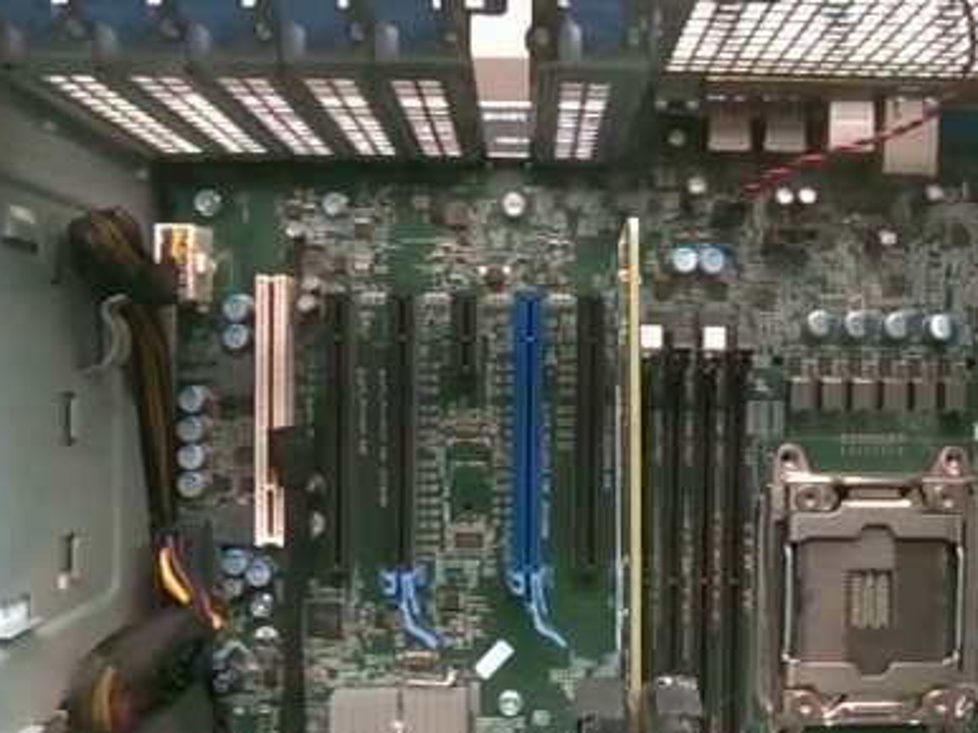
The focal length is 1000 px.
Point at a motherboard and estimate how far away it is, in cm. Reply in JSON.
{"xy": [530, 429], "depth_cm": 32.2}
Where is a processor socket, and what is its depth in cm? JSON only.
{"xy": [867, 602], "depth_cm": 33.5}
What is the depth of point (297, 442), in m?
0.31
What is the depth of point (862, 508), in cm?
33.2
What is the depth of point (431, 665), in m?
0.33
